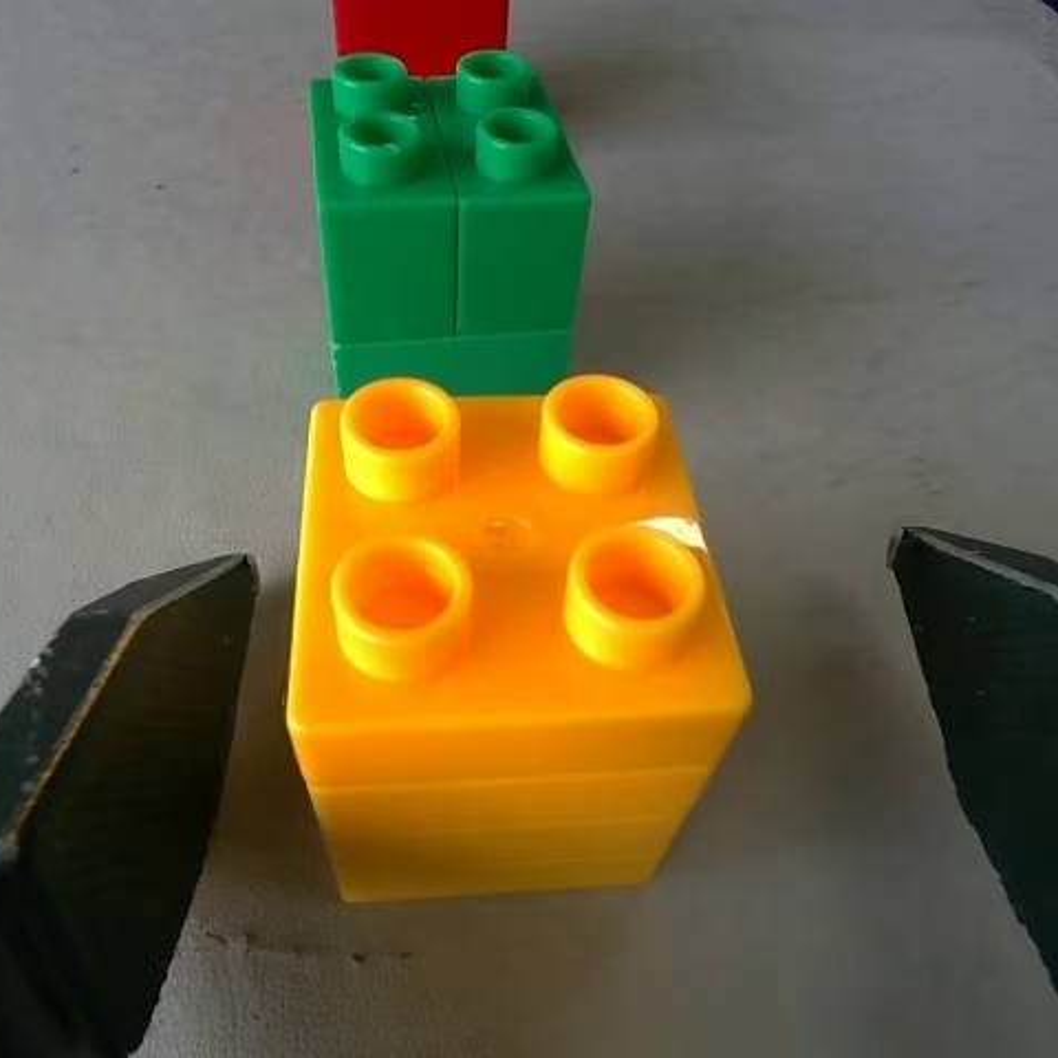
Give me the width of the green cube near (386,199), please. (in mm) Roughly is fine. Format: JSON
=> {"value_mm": 16}
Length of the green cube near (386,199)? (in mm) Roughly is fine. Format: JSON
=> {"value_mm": 37}
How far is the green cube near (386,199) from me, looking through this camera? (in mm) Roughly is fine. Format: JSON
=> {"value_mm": 101}
